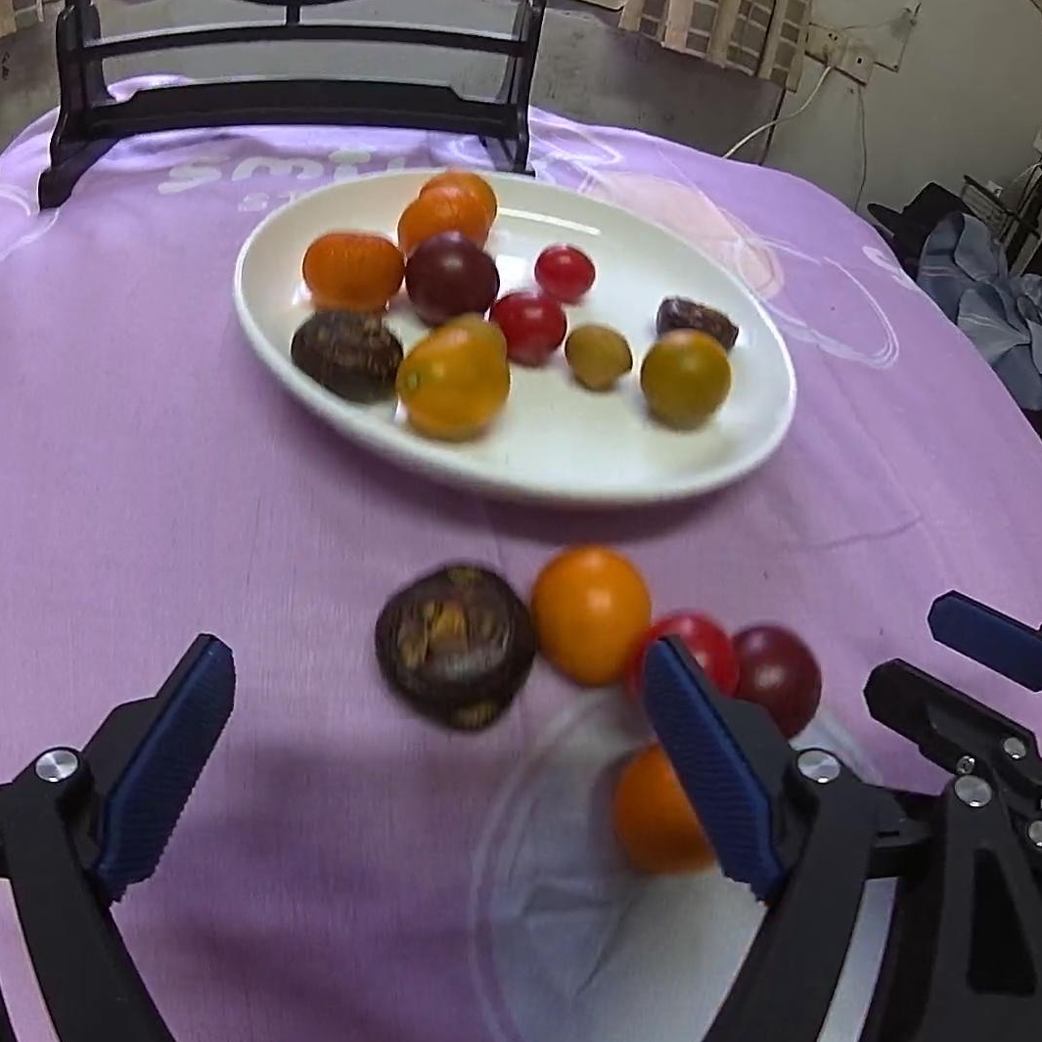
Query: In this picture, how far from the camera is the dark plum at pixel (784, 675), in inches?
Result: Around 5.6 inches.
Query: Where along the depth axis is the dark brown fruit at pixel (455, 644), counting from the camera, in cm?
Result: Around 15.1 centimeters.
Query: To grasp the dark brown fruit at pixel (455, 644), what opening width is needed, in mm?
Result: Around 42 millimeters.
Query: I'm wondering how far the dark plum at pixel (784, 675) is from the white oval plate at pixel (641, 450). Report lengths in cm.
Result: Around 11.1 centimeters.
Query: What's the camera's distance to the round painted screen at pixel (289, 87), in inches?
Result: Around 14.5 inches.
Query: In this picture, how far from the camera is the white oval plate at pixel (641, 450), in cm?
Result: Around 22.8 centimeters.
